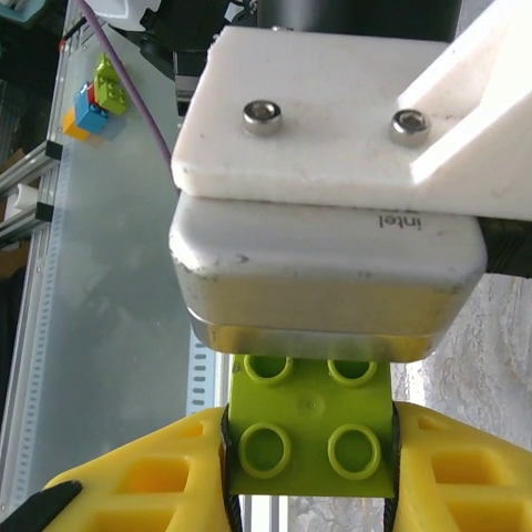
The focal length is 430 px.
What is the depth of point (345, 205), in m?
0.06
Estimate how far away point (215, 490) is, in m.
0.07
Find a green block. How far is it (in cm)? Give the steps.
Location: (310, 421)
Opposite edges: (229, 424), (391, 429)
Apparent size = sqrt((391 - 229)^2 + (429 - 424)^2) = 162 px
Actual size ≈ 3.1 cm
Distance = focal length * actual size / apparent size = 430 * 3.1 / 162 = 8.2 cm
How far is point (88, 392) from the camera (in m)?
0.55
